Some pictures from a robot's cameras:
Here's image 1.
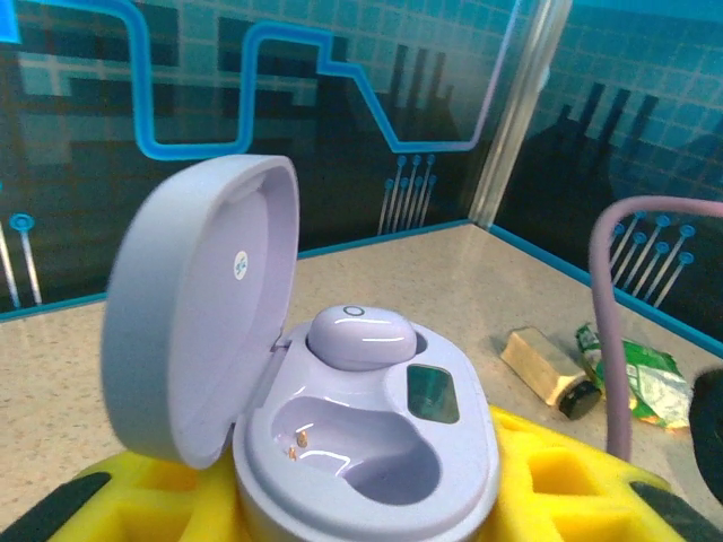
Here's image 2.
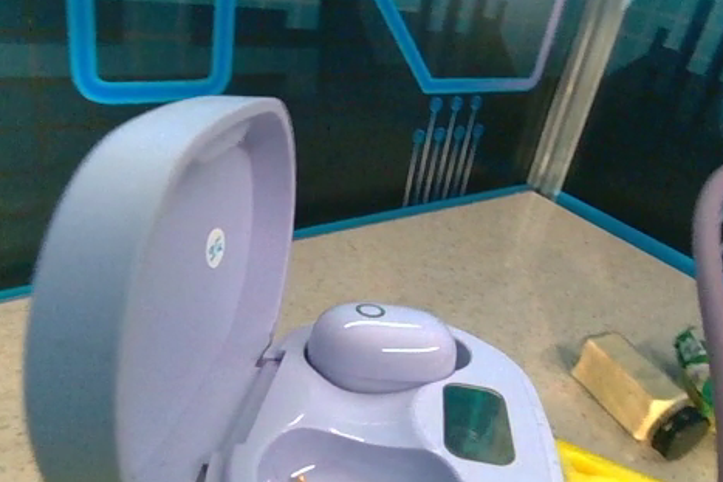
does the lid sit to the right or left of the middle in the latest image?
right

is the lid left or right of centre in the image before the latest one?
right

